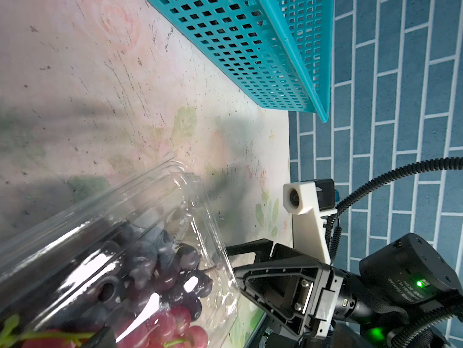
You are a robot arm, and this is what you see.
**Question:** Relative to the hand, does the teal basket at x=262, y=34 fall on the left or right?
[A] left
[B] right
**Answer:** [B] right

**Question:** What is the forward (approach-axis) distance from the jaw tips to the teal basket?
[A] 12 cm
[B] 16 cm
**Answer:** [B] 16 cm

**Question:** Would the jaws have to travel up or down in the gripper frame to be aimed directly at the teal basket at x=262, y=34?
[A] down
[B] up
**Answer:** [B] up

